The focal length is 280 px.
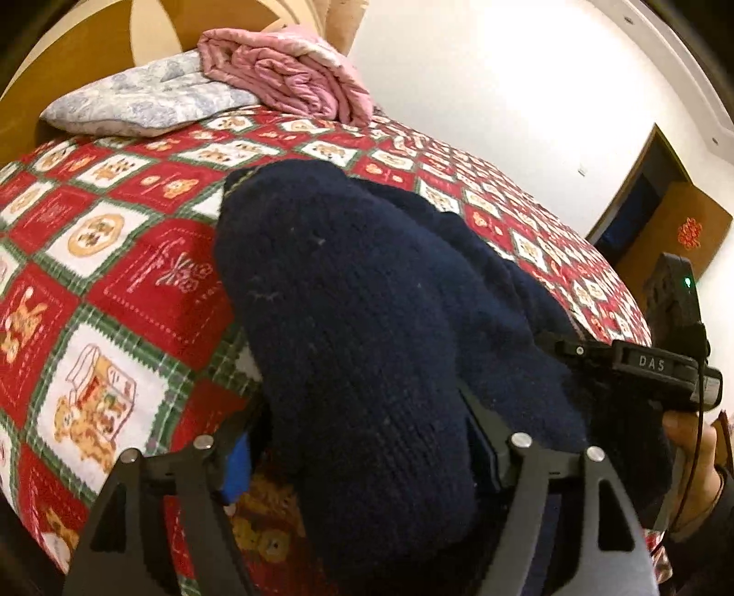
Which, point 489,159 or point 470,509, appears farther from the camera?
point 489,159

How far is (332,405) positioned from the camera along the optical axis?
0.238ft

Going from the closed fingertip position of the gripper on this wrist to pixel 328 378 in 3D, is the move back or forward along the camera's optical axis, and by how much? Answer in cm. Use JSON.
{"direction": "back", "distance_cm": 5.6}

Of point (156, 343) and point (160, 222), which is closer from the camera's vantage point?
point (156, 343)

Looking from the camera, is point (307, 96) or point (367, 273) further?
point (307, 96)

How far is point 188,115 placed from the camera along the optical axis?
0.971 ft

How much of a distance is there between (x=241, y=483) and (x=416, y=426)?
0.05 meters

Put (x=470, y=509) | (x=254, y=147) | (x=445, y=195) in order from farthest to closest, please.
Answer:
(x=445, y=195)
(x=254, y=147)
(x=470, y=509)

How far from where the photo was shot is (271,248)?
94mm

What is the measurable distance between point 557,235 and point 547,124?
5.035 feet

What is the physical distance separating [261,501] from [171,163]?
31.7 cm

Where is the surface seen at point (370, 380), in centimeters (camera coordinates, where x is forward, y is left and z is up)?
(7.3, -0.3, -1.8)

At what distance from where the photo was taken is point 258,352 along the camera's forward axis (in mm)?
86

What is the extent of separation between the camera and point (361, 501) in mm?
62

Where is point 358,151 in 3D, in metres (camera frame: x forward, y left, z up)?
(0.433, 0.001, 0.280)

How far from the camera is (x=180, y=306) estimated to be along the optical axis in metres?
0.13

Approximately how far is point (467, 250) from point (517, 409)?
97mm

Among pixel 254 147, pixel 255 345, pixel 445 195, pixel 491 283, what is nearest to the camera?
pixel 255 345

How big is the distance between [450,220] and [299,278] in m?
0.12

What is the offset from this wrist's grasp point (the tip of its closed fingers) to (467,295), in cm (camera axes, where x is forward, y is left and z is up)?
(0.3, -5.4, 4.3)

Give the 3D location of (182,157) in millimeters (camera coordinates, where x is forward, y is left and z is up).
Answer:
(239, 202, 178)

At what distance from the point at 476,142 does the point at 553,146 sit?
0.67 meters

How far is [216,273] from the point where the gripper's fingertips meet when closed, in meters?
0.10

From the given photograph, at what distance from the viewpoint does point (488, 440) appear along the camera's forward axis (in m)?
0.07

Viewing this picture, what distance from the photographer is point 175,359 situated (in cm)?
11.1

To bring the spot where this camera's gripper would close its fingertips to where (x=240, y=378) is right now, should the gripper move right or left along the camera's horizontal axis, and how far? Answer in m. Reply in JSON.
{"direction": "left", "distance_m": 0.055}

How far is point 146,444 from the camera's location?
0.279 feet
